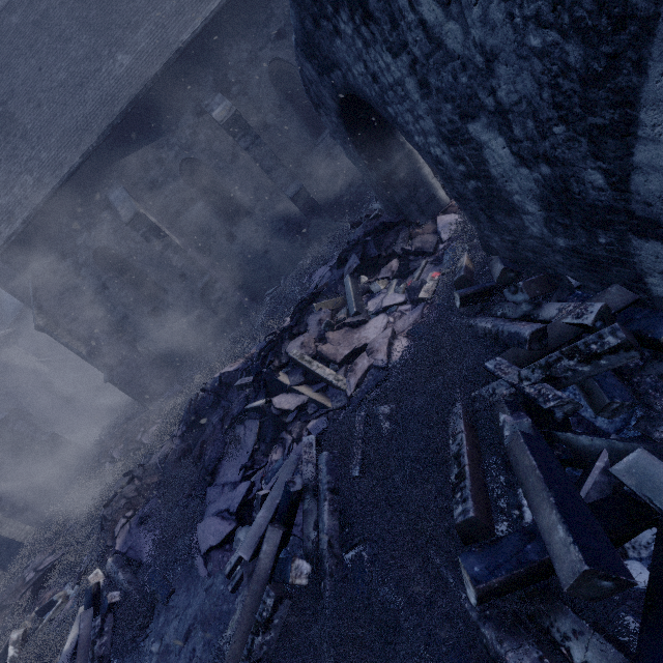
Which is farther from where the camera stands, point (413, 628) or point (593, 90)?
point (413, 628)

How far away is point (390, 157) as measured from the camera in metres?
6.37

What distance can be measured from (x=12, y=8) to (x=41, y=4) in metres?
1.33

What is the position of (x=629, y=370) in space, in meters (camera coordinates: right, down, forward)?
(2.26, 0.29, 2.52)

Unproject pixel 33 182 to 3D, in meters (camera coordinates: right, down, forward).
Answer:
(-9.70, -4.84, 10.80)

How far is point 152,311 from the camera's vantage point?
12.7m

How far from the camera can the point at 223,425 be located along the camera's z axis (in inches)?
257

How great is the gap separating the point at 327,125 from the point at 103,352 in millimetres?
11086

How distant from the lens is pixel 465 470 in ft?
7.91

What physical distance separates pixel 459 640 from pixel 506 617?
33 cm

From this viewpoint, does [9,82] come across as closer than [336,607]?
No

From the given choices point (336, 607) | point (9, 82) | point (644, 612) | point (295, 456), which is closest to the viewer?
point (644, 612)

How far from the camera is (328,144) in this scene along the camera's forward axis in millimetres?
11812

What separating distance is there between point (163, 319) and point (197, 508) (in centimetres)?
931

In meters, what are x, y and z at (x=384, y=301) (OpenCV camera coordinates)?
(0.96, -0.53, 5.94)

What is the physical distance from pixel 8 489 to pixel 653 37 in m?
20.8

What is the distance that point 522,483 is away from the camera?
223cm

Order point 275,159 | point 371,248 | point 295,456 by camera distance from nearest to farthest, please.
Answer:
point 295,456 → point 371,248 → point 275,159

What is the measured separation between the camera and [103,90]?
412 inches

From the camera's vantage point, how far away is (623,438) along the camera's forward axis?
2.22m

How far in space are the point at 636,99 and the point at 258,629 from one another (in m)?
4.31

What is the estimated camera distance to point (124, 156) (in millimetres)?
10781

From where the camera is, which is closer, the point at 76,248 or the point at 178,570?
the point at 178,570
